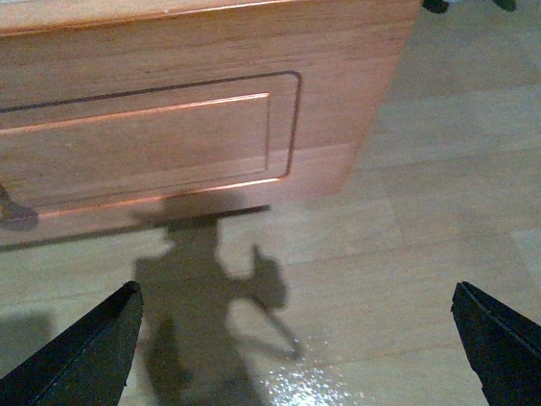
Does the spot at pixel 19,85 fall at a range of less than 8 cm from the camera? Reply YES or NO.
NO.

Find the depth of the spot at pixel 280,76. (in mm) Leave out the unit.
161

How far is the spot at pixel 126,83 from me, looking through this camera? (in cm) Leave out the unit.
14.4

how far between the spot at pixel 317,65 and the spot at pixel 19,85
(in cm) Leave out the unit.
11.3

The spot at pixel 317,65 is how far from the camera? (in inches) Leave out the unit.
6.3

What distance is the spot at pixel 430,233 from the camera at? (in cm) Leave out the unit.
54.0

